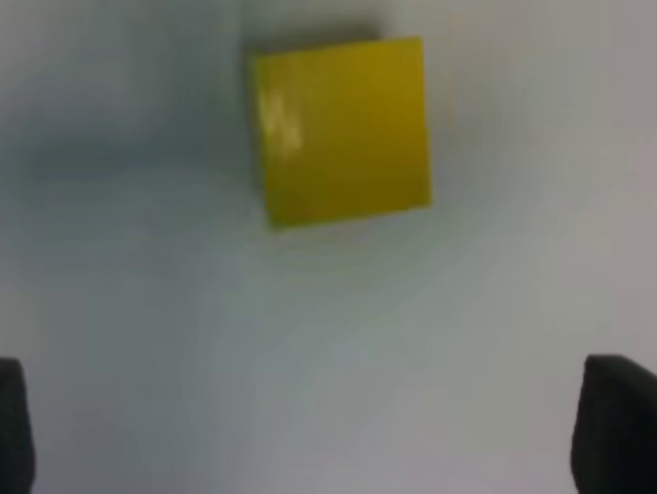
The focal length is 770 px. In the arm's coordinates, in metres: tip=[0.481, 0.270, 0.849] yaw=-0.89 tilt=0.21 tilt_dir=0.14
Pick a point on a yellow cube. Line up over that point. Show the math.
Yellow cube: pixel (343, 130)
Going straight down, the gripper lands at: (268, 232)
Offset right in the picture ≈ 0.015 m
Offset up in the picture ≈ 0.031 m
Picture right, in the arm's axes = (cos(yaw), sin(yaw)) = (cos(-0.89), sin(-0.89)) = (0.629, -0.777)
Picture up, in the arm's axes = (-sin(yaw), cos(yaw)) = (0.777, 0.629)
Move = offset right · picture right + offset up · picture up = 0.015 · (0.629, -0.777) + 0.031 · (0.777, 0.629) = (0.034, 0.008) m
Goal = tip + move = (0.481, 0.270) + (0.034, 0.008) = (0.515, 0.278) m
Distance to move = √(0.034² + 0.008²) = 0.035 m
Already lined up (within 0.02 m)? 0.035 ≥ 0.02, so no
